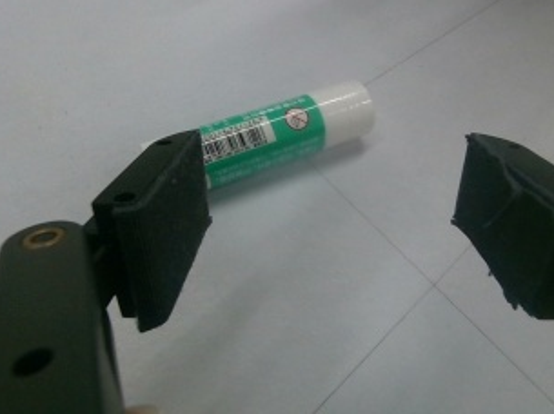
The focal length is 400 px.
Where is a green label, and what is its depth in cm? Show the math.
Location: (260, 138)
Edge pixels: (251, 111), (271, 166)
Apparent size = sqrt((271 - 251)**2 + (166 - 111)**2) = 59 px
Real size ~ 2.3 cm
Distance from the camera = focal length * real size / apparent size = 400 * 2.3 / 59 = 15.6 cm
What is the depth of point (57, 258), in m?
0.07
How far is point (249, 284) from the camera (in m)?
0.15
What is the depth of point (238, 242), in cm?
15.6
